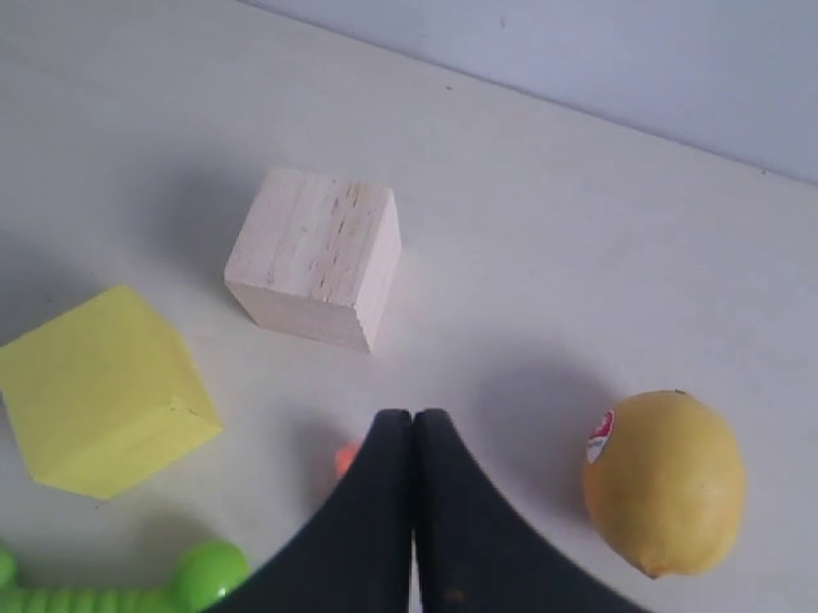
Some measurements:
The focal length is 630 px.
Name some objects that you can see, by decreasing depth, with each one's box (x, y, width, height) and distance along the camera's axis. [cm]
1. wooden block: [225, 169, 176, 182]; 26.9 cm
2. yellow cube: [0, 286, 221, 213]; 25.1 cm
3. yellow fruit: [583, 391, 163, 188]; 22.7 cm

